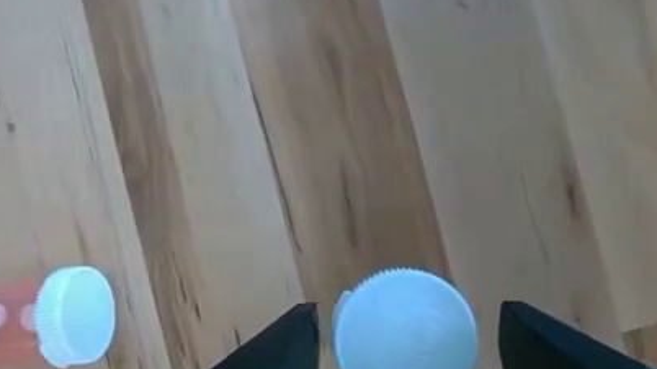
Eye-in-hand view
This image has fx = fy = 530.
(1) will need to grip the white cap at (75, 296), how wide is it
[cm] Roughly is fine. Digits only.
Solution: 2
